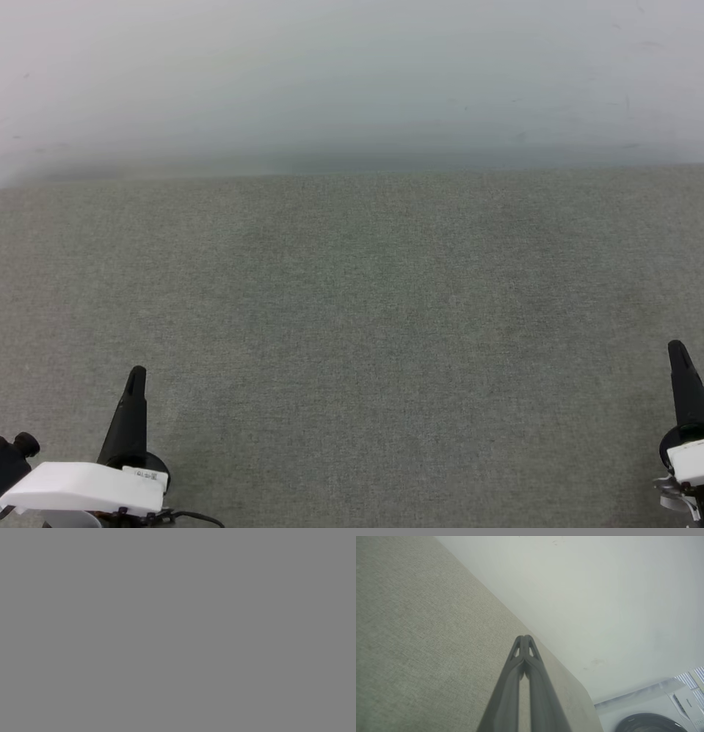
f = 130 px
Give me the depth of point (467, 704). A rough figure will do.
=> Maybe 17 centimetres.
What's the distance from my viewpoint to point (475, 603)? A rough figure will do.
=> Roughly 29 centimetres.
From the camera's point of view, is point (409, 696) more than 5.4 centimetres away? (Y/N)
=> Y.
Which sits further from the lens, point (455, 649) or point (482, 643)?
=> My answer is point (482, 643).
Compare point (459, 606) with point (452, 634): which one is closer to the camera?
=> Point (452, 634) is nearer the lens.
Report the point-to-point distance between point (482, 643) and point (455, 649). A rough figure will do.
=> It comes to 5 centimetres.
how far away is point (409, 696) from point (452, 634)
A rough figure will do.
=> I'd say 10 centimetres.
